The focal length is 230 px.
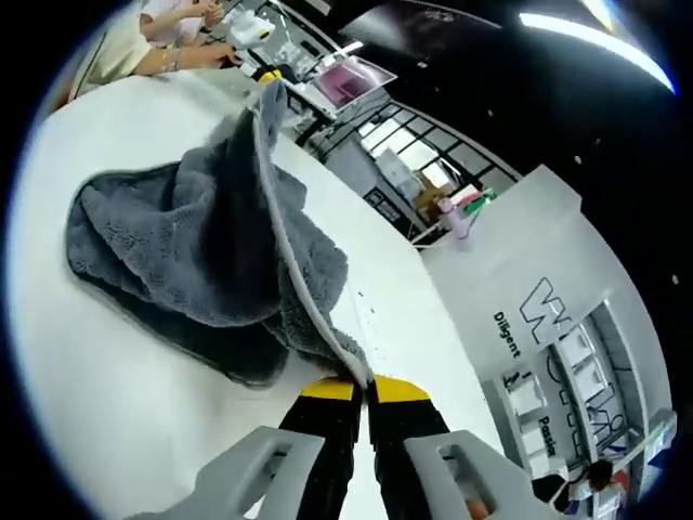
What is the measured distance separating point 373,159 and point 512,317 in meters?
2.335

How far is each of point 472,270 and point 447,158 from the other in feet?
9.113

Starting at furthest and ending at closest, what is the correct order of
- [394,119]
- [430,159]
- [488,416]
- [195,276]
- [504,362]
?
[394,119], [430,159], [504,362], [488,416], [195,276]

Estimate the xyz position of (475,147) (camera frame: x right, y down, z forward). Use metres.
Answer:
(2.226, -2.373, 3.553)

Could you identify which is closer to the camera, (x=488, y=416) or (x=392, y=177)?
(x=488, y=416)

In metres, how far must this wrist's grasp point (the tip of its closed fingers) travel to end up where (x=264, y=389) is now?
0.090

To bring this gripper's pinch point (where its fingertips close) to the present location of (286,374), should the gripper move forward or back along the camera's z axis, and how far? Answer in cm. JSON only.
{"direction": "forward", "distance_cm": 3.8}

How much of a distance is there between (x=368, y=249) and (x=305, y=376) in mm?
362

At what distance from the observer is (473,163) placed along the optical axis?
3.536m

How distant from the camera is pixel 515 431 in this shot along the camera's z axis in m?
1.114

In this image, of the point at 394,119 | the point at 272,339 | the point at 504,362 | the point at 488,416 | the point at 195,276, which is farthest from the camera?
the point at 394,119

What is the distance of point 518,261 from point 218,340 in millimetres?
2695

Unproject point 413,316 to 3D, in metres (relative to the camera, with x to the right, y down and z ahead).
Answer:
(0.115, 0.101, 0.486)

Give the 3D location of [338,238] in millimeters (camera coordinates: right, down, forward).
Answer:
(-40, -58, 412)

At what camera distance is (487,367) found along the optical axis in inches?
77.51

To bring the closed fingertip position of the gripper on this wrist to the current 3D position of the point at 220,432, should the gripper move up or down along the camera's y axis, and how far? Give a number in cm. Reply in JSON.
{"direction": "down", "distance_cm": 4.5}

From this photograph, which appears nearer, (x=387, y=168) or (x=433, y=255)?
(x=387, y=168)

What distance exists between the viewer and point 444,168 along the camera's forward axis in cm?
393.6

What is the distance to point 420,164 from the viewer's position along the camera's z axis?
4372 mm

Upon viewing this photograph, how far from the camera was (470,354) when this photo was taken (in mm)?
2150

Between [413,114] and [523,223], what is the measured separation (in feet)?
15.790

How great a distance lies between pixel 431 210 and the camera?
8.813 ft

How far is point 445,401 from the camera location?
366mm

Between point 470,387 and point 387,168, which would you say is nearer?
point 470,387

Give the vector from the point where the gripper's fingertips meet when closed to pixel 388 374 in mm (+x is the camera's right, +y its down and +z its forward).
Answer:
(26, 83, 156)

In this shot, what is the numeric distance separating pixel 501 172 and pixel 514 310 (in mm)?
2491

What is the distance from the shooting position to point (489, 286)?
2.245 metres
